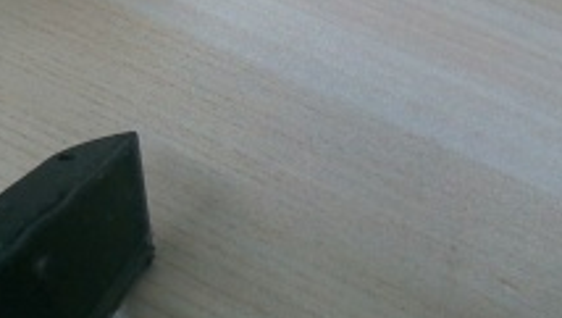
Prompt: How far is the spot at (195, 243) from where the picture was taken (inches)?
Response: 4.1 in

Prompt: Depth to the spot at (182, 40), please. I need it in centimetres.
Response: 12.2 cm

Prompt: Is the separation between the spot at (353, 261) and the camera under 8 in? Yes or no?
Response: Yes

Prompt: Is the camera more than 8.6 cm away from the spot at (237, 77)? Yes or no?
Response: Yes

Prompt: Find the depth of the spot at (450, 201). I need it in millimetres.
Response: 100 mm

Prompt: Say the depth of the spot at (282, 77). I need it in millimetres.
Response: 115 mm

